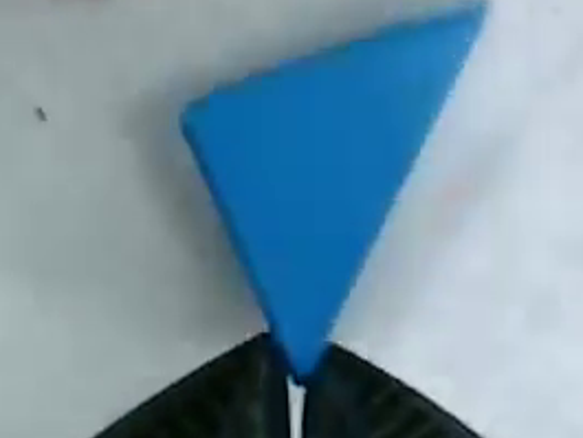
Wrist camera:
Q1. Point (507, 3) vs point (14, 421), which is nearer the lens?
A1. point (507, 3)

Q2. Where along the depth axis is the blue triangle at pixel (328, 148), counting from the camera (millimetres)?
A2. 110 millimeters

Q3. How far from the camera would you say point (260, 428) is (millimetres)?
A3. 117 millimeters

Q4. is point (38, 106) closer than 300 millimeters to the camera
Reply YES or NO.
A4. YES

